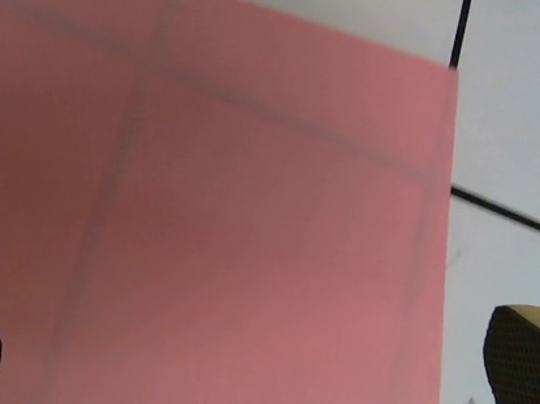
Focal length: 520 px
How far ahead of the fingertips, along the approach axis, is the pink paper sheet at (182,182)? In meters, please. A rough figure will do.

0.05

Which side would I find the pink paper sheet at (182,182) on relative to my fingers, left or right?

left

